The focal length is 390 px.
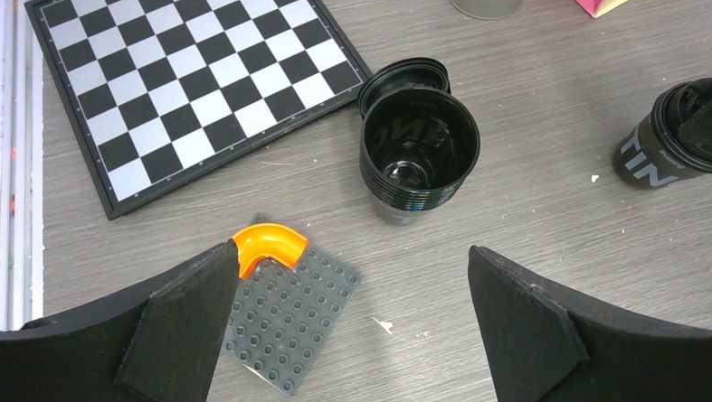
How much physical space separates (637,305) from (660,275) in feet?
0.143

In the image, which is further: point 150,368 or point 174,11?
point 174,11

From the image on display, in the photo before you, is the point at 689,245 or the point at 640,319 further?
the point at 689,245

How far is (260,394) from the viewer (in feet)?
1.166

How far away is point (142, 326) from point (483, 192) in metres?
0.386

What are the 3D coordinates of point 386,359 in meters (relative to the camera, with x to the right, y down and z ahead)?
(0.029, 0.149, 0.366)

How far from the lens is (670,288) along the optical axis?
1.271ft

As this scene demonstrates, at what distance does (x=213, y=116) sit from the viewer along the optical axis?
42.6 centimetres

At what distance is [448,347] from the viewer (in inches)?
14.52

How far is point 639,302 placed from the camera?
0.383m

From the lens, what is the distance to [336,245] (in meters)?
0.402

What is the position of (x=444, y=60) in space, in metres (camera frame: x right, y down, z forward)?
(0.108, -0.172, 0.477)

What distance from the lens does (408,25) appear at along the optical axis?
49.4cm

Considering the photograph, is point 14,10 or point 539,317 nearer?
point 539,317

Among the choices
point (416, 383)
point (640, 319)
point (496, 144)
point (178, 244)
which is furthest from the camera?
point (496, 144)

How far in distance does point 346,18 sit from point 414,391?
43.6 centimetres

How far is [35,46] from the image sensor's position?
478mm

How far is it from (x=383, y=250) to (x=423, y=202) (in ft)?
0.384

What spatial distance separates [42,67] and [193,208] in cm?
26.9

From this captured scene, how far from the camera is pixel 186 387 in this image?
105 mm

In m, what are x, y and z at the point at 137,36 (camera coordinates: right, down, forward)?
(-0.256, -0.193, 0.460)

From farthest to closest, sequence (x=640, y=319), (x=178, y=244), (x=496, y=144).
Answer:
(x=496, y=144) → (x=178, y=244) → (x=640, y=319)

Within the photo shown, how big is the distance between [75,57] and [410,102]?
0.400 m
